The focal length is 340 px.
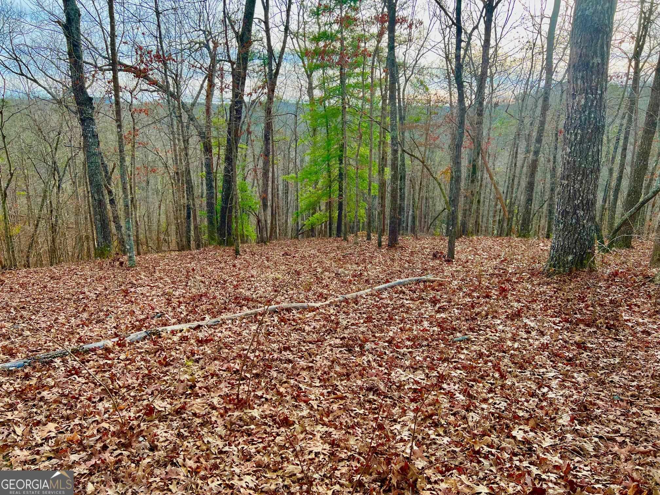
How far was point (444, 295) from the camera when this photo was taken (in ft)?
24.8

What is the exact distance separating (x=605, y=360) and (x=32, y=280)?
12.9 meters

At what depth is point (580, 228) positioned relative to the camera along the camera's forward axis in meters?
6.72

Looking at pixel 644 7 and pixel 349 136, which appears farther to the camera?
pixel 349 136

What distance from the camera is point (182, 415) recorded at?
3.79 metres

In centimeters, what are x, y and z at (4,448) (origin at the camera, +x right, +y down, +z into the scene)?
(-306, 188, 315)

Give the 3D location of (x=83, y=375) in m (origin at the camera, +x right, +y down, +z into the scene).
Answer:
(-3.35, 1.73, 4.56)

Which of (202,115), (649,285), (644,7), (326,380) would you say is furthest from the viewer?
(202,115)

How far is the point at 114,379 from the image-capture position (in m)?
4.42

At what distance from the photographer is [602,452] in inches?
121

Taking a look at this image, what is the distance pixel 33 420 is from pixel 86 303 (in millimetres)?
4274

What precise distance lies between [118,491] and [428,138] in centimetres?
2533

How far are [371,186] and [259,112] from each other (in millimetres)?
10414

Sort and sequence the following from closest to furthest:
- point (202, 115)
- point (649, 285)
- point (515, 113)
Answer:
point (649, 285) < point (202, 115) < point (515, 113)

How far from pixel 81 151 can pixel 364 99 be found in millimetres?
15846

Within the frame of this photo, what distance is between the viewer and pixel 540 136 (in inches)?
578

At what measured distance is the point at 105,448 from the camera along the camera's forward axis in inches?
127

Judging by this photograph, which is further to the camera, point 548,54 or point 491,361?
point 548,54

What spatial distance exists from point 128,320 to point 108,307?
3.41 feet

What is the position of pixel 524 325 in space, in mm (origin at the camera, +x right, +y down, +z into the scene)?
(3261, 1316, 5637)

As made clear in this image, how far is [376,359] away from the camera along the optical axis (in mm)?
5129

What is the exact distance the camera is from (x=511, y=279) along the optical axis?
7.73 metres

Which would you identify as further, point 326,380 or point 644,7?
point 644,7
